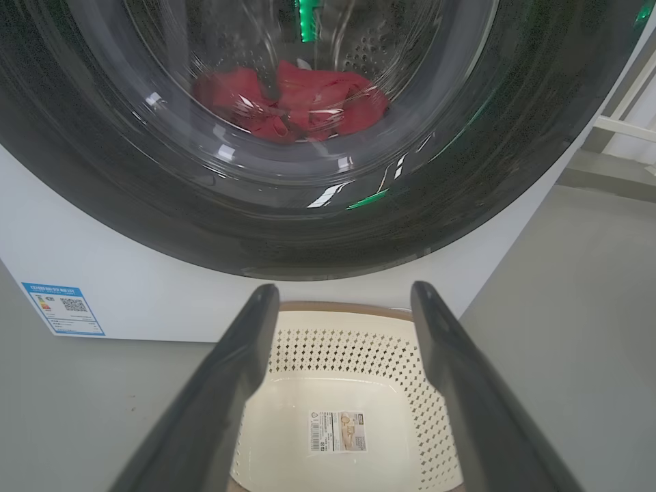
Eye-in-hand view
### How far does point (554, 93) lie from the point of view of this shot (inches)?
10.2 in or so.

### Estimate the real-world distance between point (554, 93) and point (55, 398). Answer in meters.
Looks like 0.675 m.

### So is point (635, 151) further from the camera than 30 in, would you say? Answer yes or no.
Yes.

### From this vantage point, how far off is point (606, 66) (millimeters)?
234 mm.

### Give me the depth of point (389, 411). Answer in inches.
It's roughly 19.9 in from the lens.

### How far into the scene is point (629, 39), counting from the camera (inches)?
I'd estimate 8.7 in.

